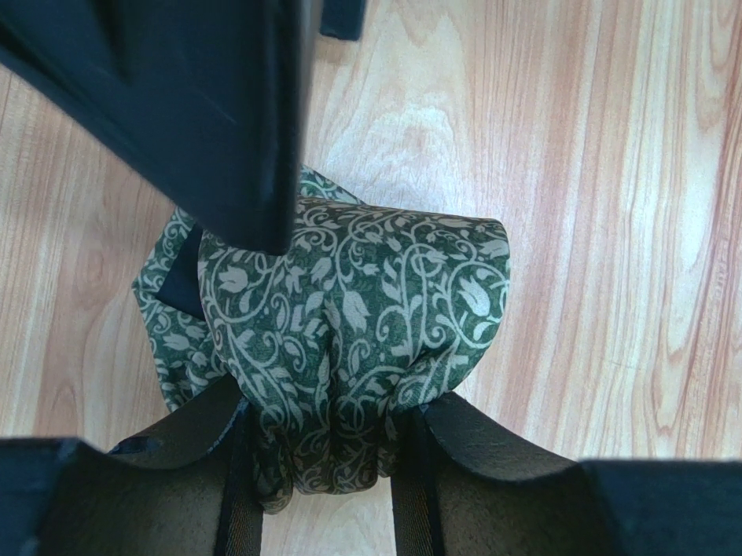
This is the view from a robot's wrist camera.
At what distance from the camera does the green patterned cloth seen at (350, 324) appear, in metres?
0.10
